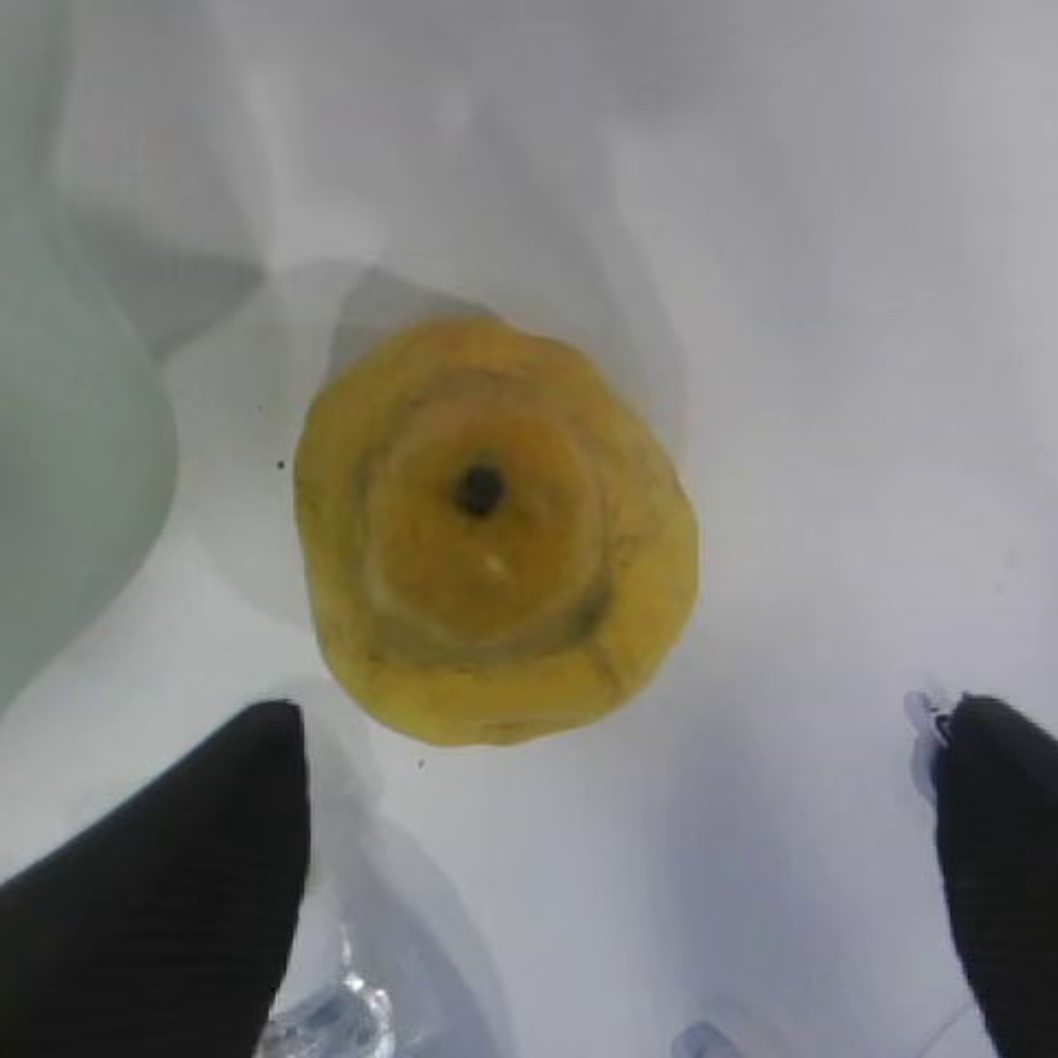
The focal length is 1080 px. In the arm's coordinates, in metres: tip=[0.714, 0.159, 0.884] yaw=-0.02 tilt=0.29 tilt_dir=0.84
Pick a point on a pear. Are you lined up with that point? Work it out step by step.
Pear: pixel (497, 532)
Going straight down, the gripper lands at: (567, 662)
Error right in the picture ≈ -0.012 m
Error up in the picture ≈ 0.025 m
Picture right, in the arm's axes = (cos(yaw), sin(yaw)) = (cos(-0.02), sin(-0.02)) = (1.000, -0.020)
Picture up, in the arm's axes = (-sin(yaw), cos(yaw)) = (0.020, 1.000)
Move = error right * picture right + error up * picture up = -0.012 * (1.000, -0.020) + 0.025 * (0.020, 1.000) = (-0.011, 0.025) m
New position = tip + move = (0.714, 0.159) + (-0.011, 0.025) = (0.703, 0.184) m
Distance to move = sqrt((-0.011)^2 + 0.025^2) = 0.027 m
Lined up (within 0.02 m)? 0.027 >= 0.02, so no
